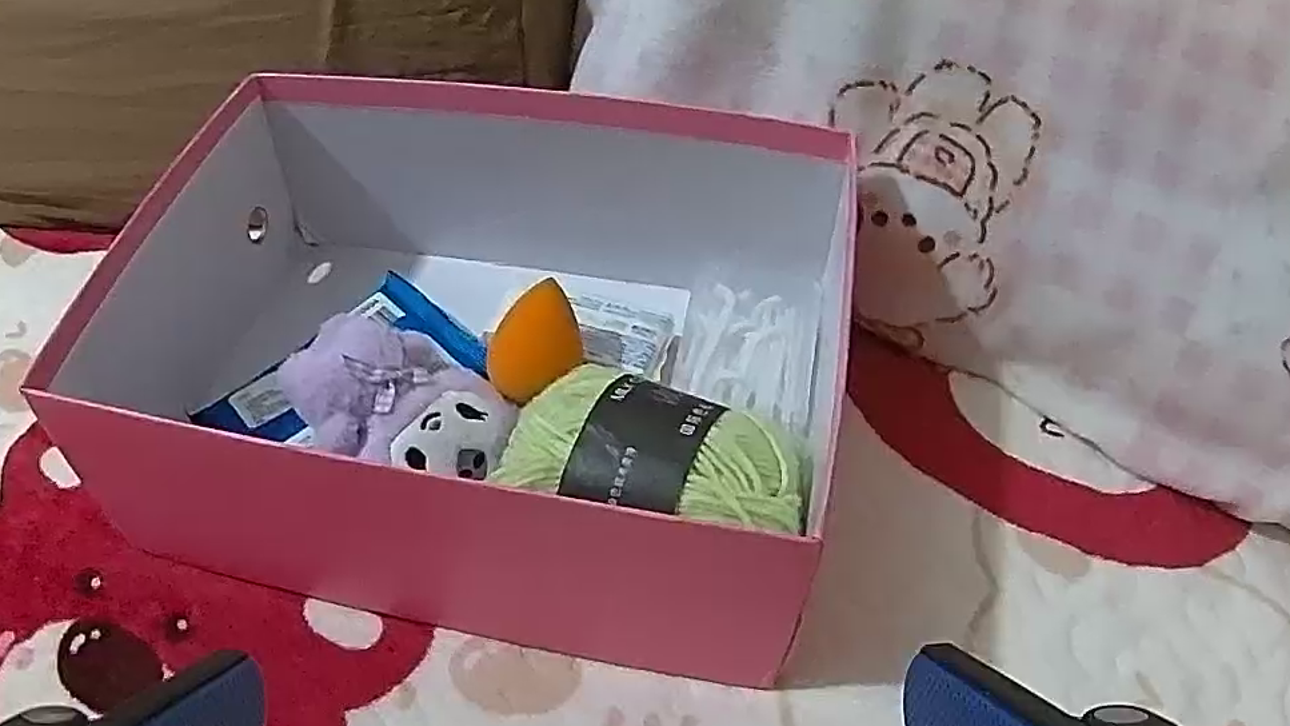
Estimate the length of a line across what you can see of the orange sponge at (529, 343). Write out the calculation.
Real span ≈ 4.3 cm
Edges: (487, 373), (573, 313)
Span in pixels = √((573 − 487)² + (373 − 313)²) = 105 px
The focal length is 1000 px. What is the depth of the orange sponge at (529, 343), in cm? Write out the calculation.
Distance from the camera = focal length × real span ÷ span in pixels = 1000 × 4.3 ÷ 105 = 41.0 cm
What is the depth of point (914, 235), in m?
0.414
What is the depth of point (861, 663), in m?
0.358
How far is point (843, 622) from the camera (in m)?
0.370
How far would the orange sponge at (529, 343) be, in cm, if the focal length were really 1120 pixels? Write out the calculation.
Distance from the camera = focal length × real span ÷ span in pixels = 1120 × 4.3 ÷ 105 = 45.9 cm
